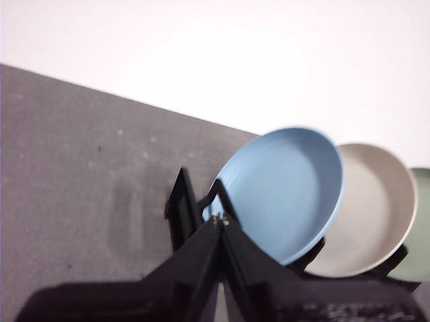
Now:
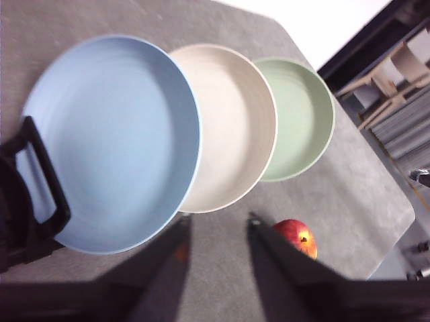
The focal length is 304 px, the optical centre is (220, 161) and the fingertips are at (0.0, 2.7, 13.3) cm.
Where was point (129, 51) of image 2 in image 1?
[289, 139]
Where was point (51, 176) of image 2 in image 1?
[231, 208]
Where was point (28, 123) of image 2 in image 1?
[217, 182]
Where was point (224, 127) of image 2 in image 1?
[364, 207]
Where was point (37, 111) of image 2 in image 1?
[224, 177]
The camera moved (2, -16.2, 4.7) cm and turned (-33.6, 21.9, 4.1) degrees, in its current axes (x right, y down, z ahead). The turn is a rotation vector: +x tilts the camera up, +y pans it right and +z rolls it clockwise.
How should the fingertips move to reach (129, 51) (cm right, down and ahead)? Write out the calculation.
Same point in image 1: (289, 139)
Lens distortion: small
With the camera's turn undone = (289, 139) rotated by (33.6, -21.9, -4.1) degrees = (160, -77)
Shift in y = -77 - 51 = -128 px
Pixels from centre = -77 - 161 = -238 px
Depth = (focal length × move down - pixels from centre × move ahead) / shift = (304 × (-16.2) - (-238) × 4.7) / (-128) = (-4924.8 - (-1118.6)) / (-128) = -3806.2 / (-128) = 29.7 cm
Right of the camera ≈ -8.8 cm
Down from the camera ≈ -10.6 cm
Offset = (right, down, depth) - fingertips = (-8.8, -10.6, 29.7) - (0.0, 2.7, 13.3) = (-8.8, -13.3, 16.4) cm
Would the fingertips close on that exact spot? no
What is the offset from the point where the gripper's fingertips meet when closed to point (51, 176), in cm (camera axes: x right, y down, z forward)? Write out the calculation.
Same point in image 1: (231, 208)
Lens distortion: small
With the camera's turn undone = (231, 208) rotated by (33.6, -21.9, -4.1) degrees = (99, 19)
Shift in y = 19 - 176 = -157 px
Pixels from centre = 19 - 161 = -142 px
Depth = (focal length × move down - pixels from centre × move ahead) / shift = (304 × (-16.2) - (-142) × 4.7) / (-157) = (-4924.8 - (-667.4)) / (-157) = -4257.4 / (-157) = 27.1 cm
Right of the camera ≈ -14.9 cm
Down from the camera ≈ 1.4 cm
Offset = (right, down, depth) - fingertips = (-14.9, 1.4, 27.1) - (0.0, 2.7, 13.3) = (-14.9, -1.3, 13.8) cm
Would the fingertips close on that exact spot? no
